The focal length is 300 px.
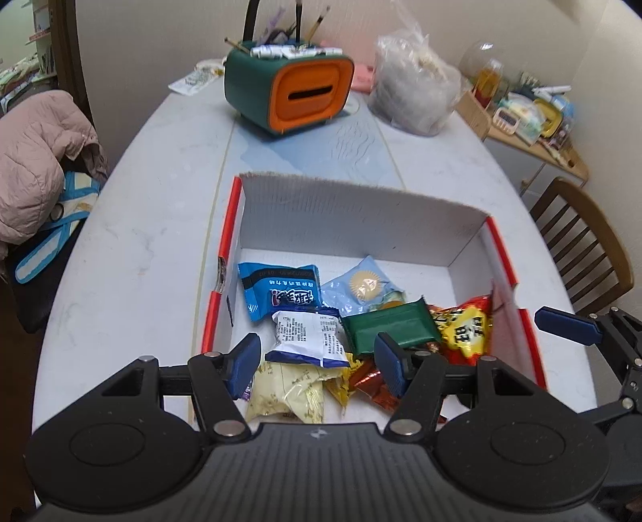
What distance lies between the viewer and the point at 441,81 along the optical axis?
0.493 meters

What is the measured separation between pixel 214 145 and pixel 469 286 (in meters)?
0.431

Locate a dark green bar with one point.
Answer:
[389, 327]

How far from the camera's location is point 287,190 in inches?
10.86

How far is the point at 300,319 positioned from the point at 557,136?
1.173 metres

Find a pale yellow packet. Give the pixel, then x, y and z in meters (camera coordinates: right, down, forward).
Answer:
(289,396), at (-0.021, 0.096, 0.209)

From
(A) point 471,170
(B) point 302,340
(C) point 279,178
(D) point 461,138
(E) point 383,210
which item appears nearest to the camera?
(B) point 302,340

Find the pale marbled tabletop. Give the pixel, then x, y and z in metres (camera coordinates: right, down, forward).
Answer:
(133,257), at (-0.217, -0.012, 0.306)

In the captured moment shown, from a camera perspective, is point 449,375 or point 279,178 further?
point 279,178

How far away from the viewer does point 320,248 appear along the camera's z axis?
34.6cm

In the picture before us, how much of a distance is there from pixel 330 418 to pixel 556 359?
35.8 centimetres

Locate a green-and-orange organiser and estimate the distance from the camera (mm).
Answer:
(289,92), 407 mm

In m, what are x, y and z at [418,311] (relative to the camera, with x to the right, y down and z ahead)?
(0.096, 0.042, 0.273)

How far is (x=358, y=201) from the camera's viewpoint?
0.955 feet

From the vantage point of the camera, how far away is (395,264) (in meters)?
0.368

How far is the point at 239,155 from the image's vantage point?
0.436 metres

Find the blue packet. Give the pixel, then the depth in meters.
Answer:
(277, 289), 0.277 meters

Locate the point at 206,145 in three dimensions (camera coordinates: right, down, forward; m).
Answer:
(-0.182, -0.200, 0.440)

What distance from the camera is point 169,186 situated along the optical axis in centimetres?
37.7

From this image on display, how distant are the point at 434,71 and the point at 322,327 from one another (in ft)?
1.818

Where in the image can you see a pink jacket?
(36, 161)

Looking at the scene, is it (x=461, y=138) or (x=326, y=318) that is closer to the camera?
(x=326, y=318)

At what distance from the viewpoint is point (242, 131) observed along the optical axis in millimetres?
477
